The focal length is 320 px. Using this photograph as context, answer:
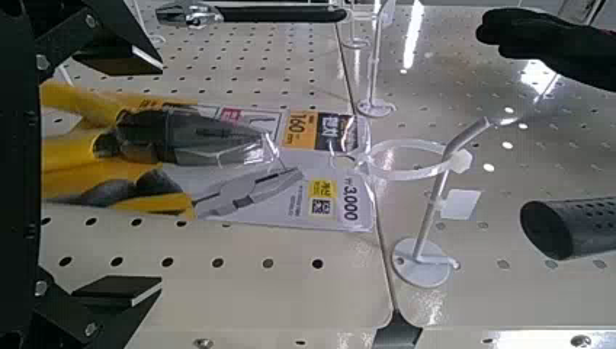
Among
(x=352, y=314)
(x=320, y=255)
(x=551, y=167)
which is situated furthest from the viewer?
(x=551, y=167)

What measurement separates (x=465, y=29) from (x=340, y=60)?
9.53 inches

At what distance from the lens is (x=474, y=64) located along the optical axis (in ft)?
1.296

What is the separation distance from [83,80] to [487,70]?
18.46 inches

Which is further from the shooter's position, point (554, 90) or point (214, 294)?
point (554, 90)

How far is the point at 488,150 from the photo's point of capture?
26.6 cm

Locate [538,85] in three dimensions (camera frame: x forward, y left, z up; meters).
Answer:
(0.358, -0.263, 0.106)

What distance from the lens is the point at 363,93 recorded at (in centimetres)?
33.6

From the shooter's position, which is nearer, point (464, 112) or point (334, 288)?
point (334, 288)

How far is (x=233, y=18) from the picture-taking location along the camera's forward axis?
9.60 inches

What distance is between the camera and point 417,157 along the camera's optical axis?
0.848 feet

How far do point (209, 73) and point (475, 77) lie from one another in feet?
1.018

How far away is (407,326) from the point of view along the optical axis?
0.160 m

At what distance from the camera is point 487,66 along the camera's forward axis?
393mm

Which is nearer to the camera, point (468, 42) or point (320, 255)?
point (320, 255)

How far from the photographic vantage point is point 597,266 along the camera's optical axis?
186 mm

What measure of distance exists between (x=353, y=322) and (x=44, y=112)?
329mm

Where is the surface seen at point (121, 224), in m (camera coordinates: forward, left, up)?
(0.200, 0.121, -0.031)

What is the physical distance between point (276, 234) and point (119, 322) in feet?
0.349

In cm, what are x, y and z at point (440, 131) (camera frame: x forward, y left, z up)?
(28.5, -11.9, 4.1)

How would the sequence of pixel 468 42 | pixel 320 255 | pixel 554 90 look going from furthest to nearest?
pixel 468 42, pixel 554 90, pixel 320 255

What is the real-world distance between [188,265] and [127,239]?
0.046 m

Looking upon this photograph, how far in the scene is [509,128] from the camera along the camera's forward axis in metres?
0.291
